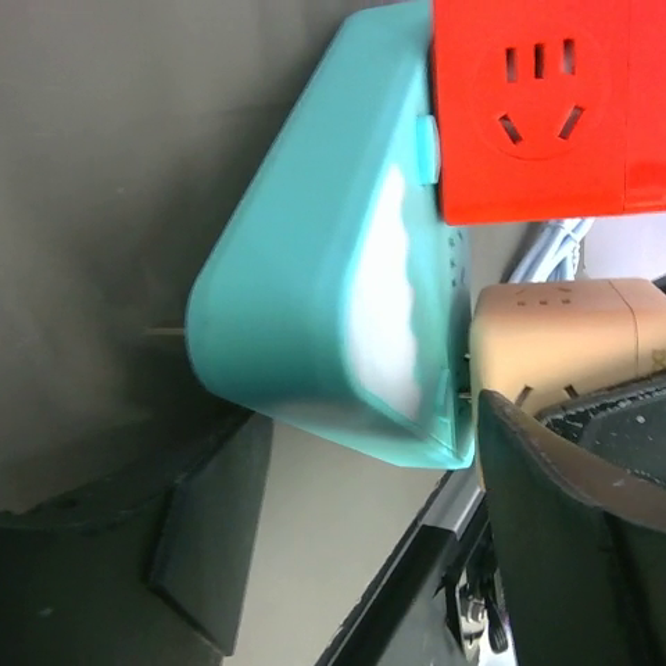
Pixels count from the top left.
[request] How far is the teal power strip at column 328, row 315 from the end effector fingertips (cm)?
[reply] Around 6.3 cm
